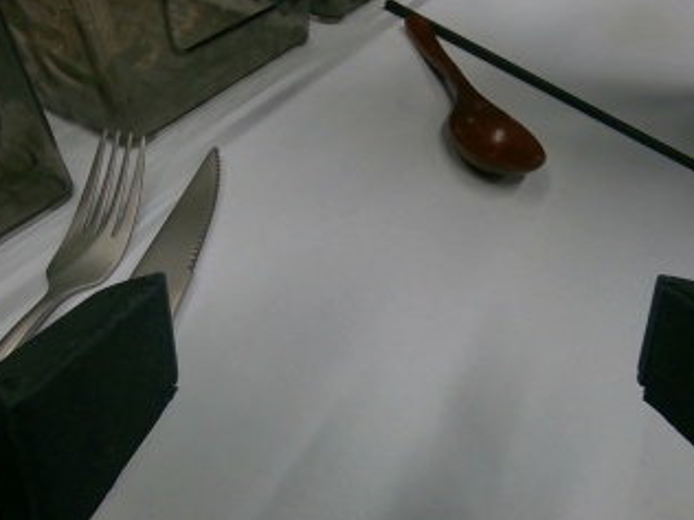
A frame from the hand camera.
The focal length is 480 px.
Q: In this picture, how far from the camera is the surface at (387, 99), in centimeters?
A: about 26.7 cm
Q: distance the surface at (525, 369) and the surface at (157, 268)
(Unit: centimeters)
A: about 13.6 cm
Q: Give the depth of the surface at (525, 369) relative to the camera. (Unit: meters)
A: about 0.162 m
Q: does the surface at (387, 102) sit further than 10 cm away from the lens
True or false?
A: true
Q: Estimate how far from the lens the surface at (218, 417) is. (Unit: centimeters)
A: about 14.4 cm
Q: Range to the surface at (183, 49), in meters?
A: about 0.219 m
